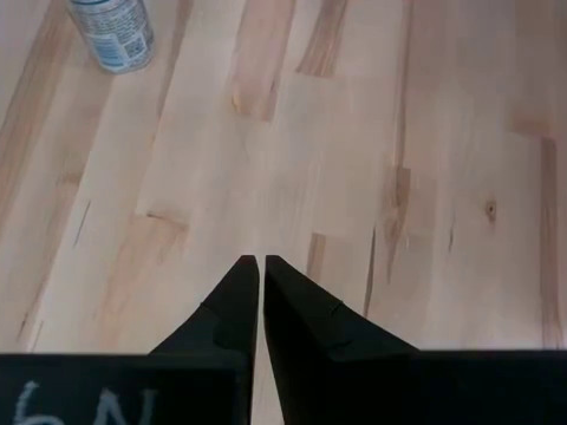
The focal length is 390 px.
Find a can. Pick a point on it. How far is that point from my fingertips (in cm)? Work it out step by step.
Where the fingertips would meet: pixel (265, 274), depth ≈ 10.9 cm
Can: pixel (111, 21), depth ≈ 25.8 cm
Forward = object depth - fingertip depth = 25.8 - 10.9 = 14.9 cm
Right of the fingertips ≈ -9.0 cm
Down from the fingertips ≈ -14.6 cm
Total distance = √(forward² + right² + down²) = √(14.9² + (-9.0)² + (-14.6)²) = 22.7 cm
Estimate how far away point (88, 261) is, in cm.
27.5
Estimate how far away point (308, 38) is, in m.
0.321
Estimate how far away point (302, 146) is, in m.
0.296
